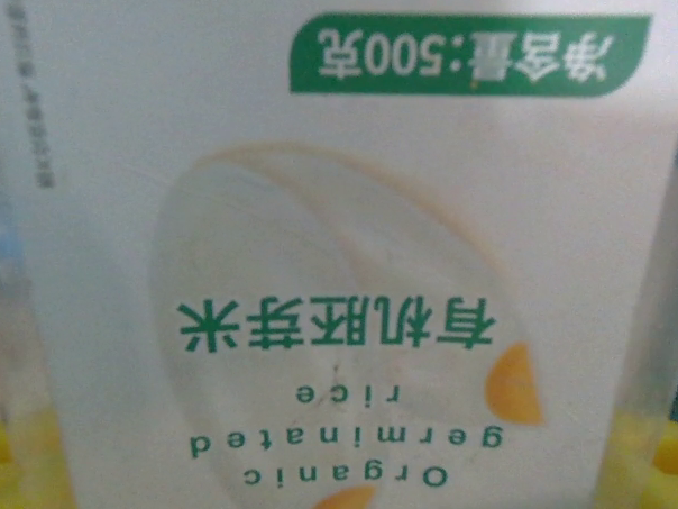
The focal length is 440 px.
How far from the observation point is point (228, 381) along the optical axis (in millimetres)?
63

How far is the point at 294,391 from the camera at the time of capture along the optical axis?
64mm

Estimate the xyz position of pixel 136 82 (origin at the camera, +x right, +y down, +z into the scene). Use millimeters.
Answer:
(-23, -20, 50)

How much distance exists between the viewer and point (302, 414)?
6.5 centimetres

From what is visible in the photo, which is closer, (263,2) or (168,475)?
(263,2)

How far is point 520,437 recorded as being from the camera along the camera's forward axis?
0.068 m

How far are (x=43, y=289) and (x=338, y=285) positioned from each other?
0.039 meters

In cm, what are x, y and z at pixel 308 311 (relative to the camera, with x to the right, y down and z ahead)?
(-0.4, 0.8, 6.0)

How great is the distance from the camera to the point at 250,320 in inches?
2.37

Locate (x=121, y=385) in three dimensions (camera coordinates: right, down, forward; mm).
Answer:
(-31, 19, 63)

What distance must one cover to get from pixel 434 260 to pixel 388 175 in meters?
0.013

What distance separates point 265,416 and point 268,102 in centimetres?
4.4

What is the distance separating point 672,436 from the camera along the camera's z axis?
6.9 cm

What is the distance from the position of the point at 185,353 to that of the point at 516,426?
5.1 centimetres

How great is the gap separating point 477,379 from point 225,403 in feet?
0.122

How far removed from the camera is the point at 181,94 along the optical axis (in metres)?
0.051

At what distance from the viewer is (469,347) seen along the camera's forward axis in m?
0.063

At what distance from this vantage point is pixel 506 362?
6.4 centimetres
